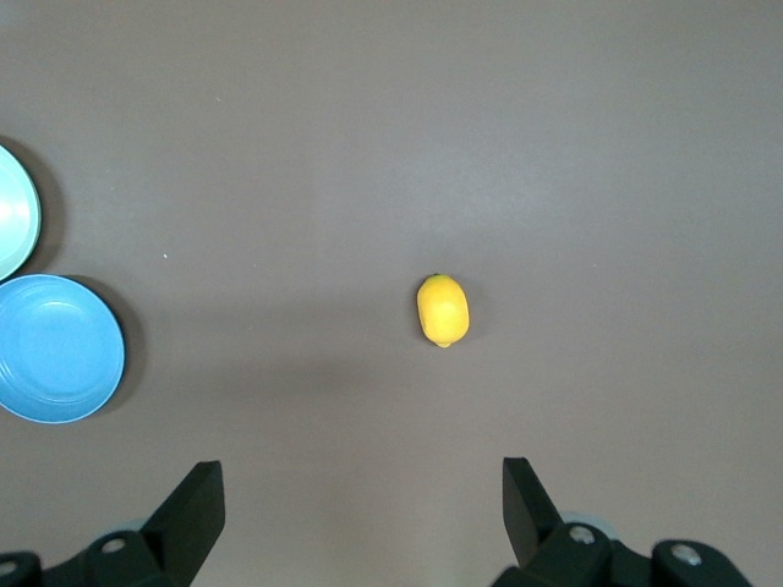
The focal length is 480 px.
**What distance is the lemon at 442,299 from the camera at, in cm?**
55.8 centimetres

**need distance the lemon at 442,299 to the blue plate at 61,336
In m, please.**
0.505 metres

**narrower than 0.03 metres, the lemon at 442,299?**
no

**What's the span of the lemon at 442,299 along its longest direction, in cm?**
8.7 centimetres

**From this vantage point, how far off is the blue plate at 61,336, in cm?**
62.3 centimetres

